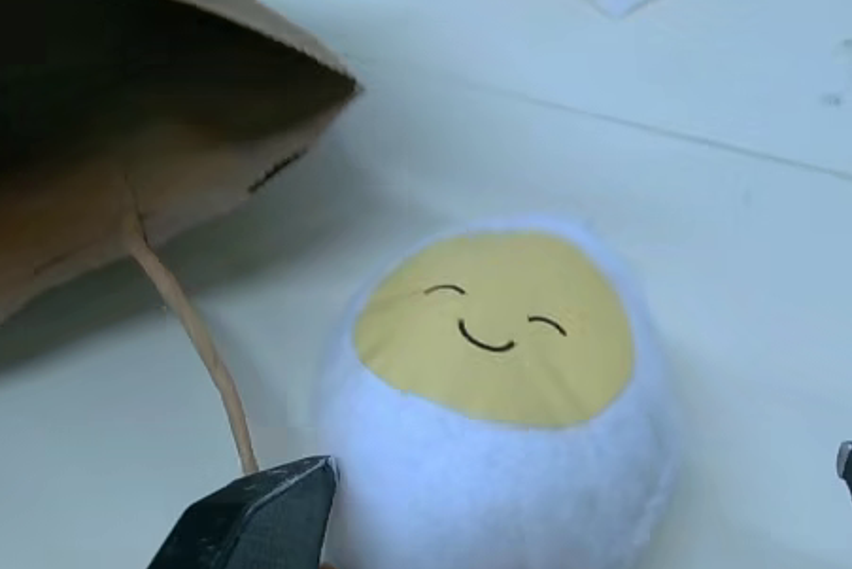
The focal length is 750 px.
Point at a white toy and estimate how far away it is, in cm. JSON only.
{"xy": [497, 411], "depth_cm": 10.6}
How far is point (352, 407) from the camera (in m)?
0.111
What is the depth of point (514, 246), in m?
0.129
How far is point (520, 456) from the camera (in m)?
0.104
